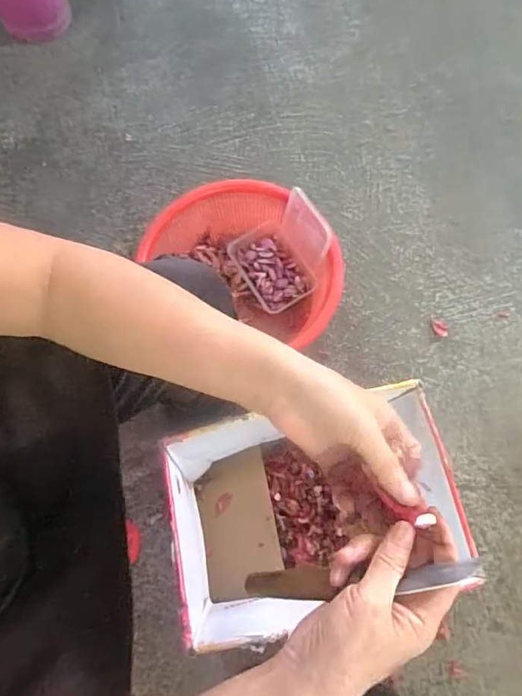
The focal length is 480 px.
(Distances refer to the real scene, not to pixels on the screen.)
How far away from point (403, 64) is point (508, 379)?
0.77m

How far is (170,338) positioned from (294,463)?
48.5cm

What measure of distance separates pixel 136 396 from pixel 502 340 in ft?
2.33

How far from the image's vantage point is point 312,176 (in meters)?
0.99

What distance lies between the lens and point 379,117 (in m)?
1.03

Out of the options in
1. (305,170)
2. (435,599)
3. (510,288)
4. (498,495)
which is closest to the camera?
(435,599)

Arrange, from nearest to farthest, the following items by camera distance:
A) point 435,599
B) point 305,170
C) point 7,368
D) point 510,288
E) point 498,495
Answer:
point 435,599, point 7,368, point 498,495, point 510,288, point 305,170

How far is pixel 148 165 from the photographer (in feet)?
3.31

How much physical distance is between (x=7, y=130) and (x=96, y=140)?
19.2 cm

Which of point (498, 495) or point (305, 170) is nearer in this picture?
point (498, 495)

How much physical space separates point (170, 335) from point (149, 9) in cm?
114.6

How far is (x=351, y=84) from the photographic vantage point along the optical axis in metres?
1.06

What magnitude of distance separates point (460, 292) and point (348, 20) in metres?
0.75

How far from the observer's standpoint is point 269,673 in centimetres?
31.1

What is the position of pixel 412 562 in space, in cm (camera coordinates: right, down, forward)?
(10.6, 14.7, 32.6)

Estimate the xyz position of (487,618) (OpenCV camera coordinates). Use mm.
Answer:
(358, 421, 734)

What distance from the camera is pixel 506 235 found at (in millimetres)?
928

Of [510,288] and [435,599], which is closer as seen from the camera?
[435,599]

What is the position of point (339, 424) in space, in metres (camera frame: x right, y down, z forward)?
(0.056, 0.052, 0.329)

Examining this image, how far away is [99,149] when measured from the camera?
3.380 feet

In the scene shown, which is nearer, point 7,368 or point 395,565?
point 395,565

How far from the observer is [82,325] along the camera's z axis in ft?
1.17

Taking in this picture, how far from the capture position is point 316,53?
1090mm
